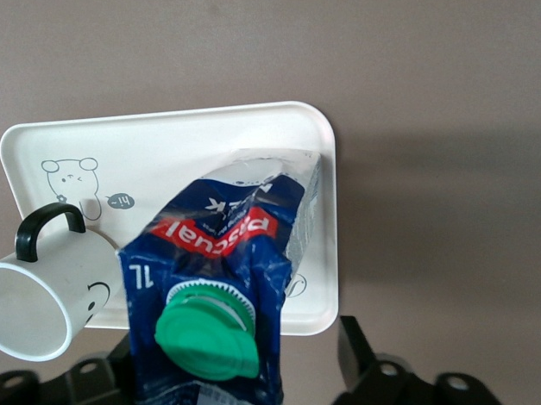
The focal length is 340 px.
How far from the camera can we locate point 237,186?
0.171 metres

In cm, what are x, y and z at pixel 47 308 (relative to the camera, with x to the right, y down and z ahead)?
(-20.4, 9.8, 30.5)

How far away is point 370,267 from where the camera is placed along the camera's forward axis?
302 millimetres

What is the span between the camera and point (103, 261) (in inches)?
12.40

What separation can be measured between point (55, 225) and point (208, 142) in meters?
0.178

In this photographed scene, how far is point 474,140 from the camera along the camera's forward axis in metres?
0.254

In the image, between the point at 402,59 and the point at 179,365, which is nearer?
the point at 179,365

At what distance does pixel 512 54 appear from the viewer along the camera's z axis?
23.2 cm

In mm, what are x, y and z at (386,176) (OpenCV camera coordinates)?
(96, -22, 273)

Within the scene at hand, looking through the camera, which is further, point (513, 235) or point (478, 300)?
point (478, 300)

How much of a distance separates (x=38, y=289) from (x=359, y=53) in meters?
0.349

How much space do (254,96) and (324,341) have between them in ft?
0.810

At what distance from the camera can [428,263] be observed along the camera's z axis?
0.957 ft

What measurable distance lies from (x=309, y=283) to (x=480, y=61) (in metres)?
0.224

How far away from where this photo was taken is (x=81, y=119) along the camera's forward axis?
294 mm

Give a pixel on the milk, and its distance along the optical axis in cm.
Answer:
[223, 256], 11.9 cm

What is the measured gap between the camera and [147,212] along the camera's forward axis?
0.319 meters

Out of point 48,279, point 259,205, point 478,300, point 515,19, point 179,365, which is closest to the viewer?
point 179,365
